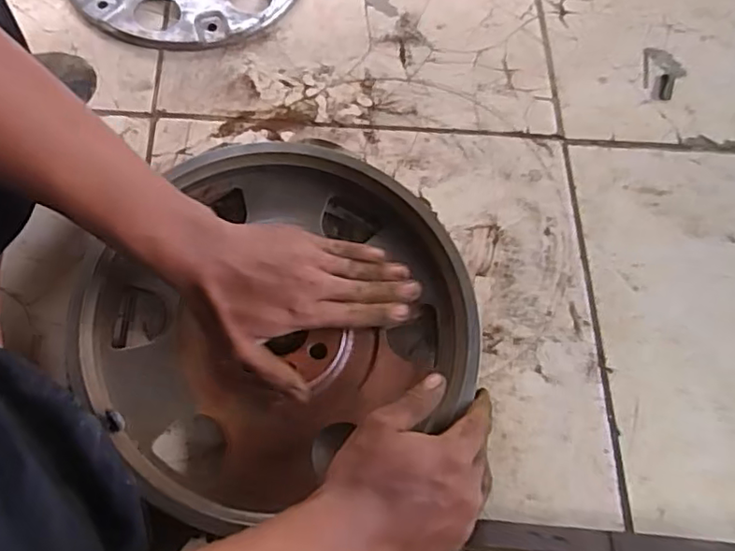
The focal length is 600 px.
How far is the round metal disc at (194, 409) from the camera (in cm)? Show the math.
Edge pixels: (89, 407), (445, 229)
Real span: about 32.2 cm
Apparent span = sqrt((445 - 89)^2 + (407 - 229)^2) = 398 px
Depth = focal length * real span / apparent span = 600 * 32.2 / 398 = 48.5 cm
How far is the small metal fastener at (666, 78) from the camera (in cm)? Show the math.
Edge pixels: (664, 50), (664, 102)
Real span: about 5.5 cm
Apparent span = 102 - 50 = 52 px
Depth = focal length * real span / apparent span = 600 * 5.5 / 52 = 63.5 cm
